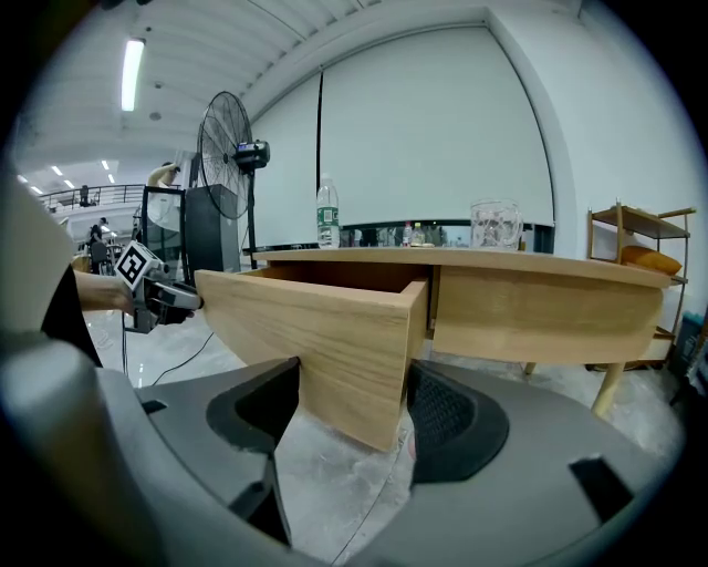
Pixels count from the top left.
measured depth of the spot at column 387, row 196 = 110.1cm
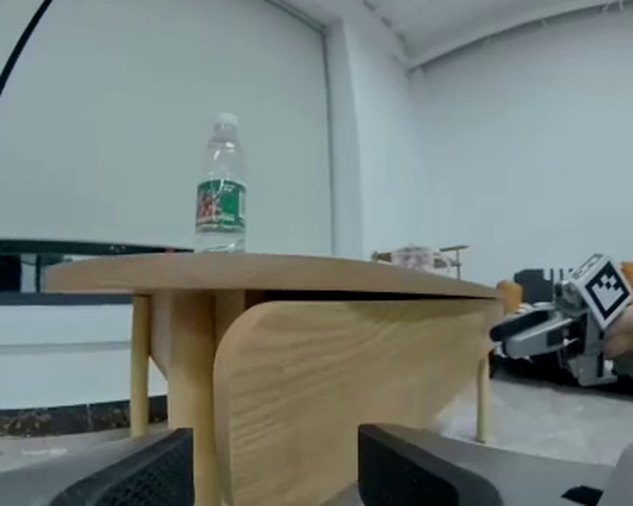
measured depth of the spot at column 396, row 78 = 217.4cm
